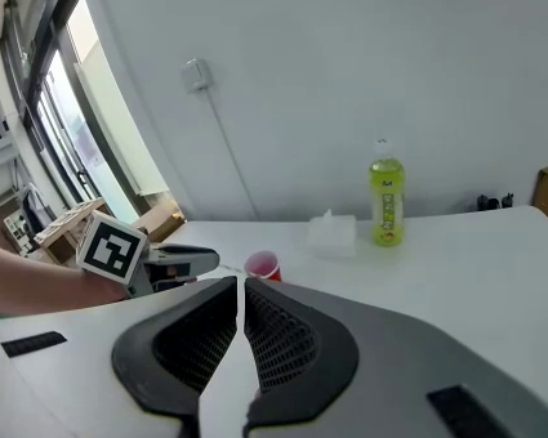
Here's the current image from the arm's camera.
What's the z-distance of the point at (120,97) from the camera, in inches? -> ~32.9 inches
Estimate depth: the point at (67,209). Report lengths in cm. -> ~215.9 centimetres
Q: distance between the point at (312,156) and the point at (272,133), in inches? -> ~5.3 inches
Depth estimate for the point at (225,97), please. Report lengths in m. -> ~0.488 metres
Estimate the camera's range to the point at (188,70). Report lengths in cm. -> ~43.5 centimetres
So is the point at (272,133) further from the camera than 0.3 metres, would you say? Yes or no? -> yes
